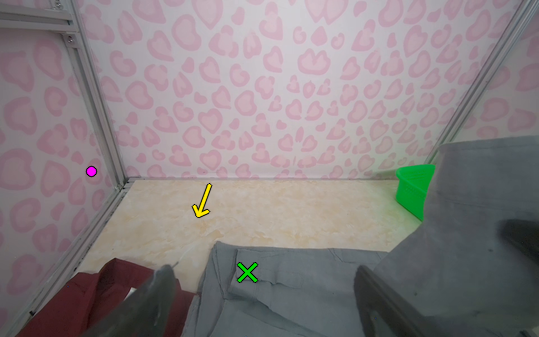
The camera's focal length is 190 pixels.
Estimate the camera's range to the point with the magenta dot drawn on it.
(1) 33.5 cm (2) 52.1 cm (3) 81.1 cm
2
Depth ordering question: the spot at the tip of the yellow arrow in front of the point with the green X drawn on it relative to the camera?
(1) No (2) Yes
1
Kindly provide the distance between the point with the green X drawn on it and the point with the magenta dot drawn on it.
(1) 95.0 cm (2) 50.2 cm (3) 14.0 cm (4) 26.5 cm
2
